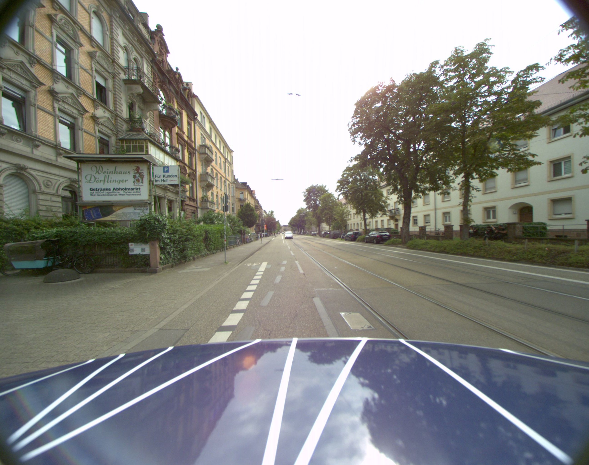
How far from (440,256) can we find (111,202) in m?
16.5

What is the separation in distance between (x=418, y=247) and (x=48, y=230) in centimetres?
2118

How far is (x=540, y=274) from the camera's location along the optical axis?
7.09 meters

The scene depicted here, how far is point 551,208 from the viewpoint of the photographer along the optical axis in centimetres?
1624

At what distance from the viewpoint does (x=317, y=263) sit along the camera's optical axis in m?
10.7

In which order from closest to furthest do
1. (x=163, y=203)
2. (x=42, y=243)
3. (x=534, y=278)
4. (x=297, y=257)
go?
(x=534, y=278)
(x=42, y=243)
(x=297, y=257)
(x=163, y=203)

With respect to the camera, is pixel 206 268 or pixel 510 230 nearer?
pixel 206 268

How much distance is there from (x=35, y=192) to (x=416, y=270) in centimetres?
1684

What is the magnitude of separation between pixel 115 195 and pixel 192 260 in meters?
4.61

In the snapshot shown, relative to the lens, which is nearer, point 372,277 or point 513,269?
point 372,277

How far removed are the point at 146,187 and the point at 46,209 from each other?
19.7 feet

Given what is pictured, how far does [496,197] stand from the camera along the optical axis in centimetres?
2030

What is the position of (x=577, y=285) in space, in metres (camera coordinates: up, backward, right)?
(-1.40, -5.72, 7.80)

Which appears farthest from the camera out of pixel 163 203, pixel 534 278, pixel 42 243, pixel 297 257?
pixel 163 203

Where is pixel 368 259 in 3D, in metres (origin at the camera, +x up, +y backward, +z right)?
(-1.37, -11.68, 4.11)

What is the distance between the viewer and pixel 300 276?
7.73 meters

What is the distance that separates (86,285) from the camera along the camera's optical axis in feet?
21.7

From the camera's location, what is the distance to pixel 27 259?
6991 millimetres

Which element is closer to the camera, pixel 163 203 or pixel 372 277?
pixel 372 277

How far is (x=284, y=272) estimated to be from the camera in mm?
8484

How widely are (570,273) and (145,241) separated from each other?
15.2 metres

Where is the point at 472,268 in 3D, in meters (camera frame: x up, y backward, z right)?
(-1.35, -8.41, 7.18)

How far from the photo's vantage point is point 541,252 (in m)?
8.65
